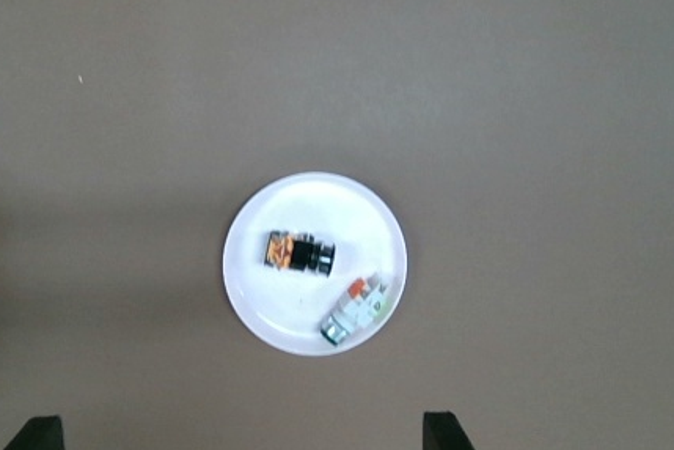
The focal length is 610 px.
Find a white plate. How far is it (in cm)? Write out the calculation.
Pixel: (285, 304)
Endpoints: (223, 264), (406, 264)
Span in the image = 406 − 223 = 183 px
Physical span ≈ 18.4 cm
Distance = focal length × physical span ÷ span in the image = 610 × 18.4 ÷ 183 = 61.3 cm
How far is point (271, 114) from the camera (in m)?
0.612
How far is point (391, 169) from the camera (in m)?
0.619
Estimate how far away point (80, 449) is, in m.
0.642
